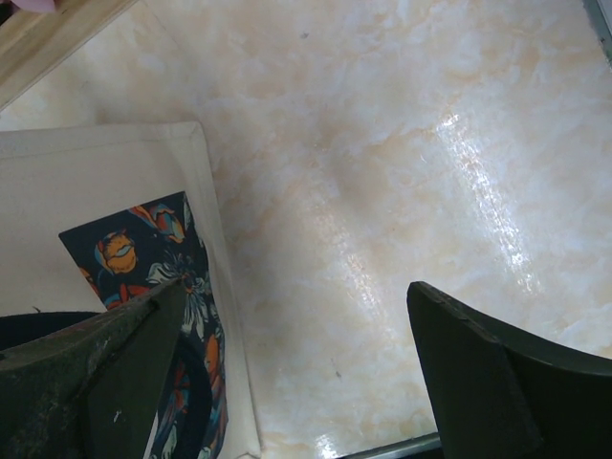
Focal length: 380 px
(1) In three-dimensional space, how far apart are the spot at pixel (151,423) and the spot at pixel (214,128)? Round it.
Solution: About 26 cm
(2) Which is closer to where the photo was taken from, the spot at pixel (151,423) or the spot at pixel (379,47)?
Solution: The spot at pixel (151,423)
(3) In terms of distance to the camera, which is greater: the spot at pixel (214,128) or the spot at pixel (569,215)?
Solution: The spot at pixel (214,128)
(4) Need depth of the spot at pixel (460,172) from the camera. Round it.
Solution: About 29 cm
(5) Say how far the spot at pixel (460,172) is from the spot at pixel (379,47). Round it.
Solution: About 11 cm
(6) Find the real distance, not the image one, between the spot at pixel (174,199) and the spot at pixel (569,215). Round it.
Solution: About 30 cm
